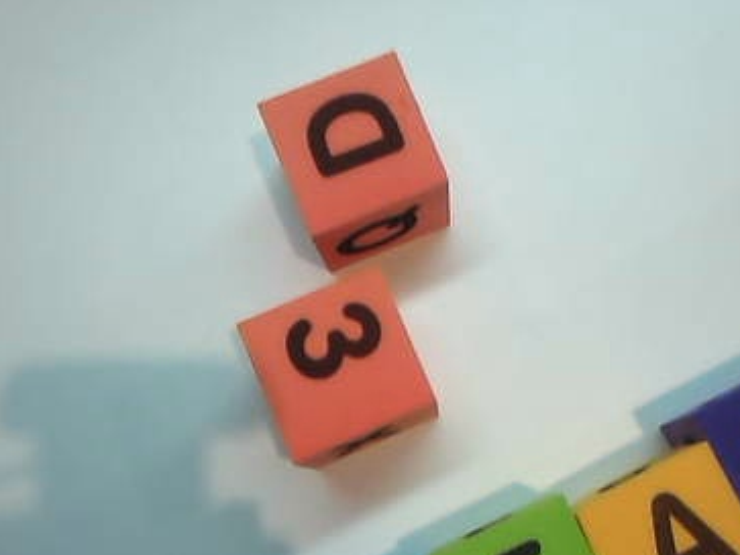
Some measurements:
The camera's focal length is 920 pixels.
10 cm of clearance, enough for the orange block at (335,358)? Yes.
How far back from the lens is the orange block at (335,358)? 30.1 cm.
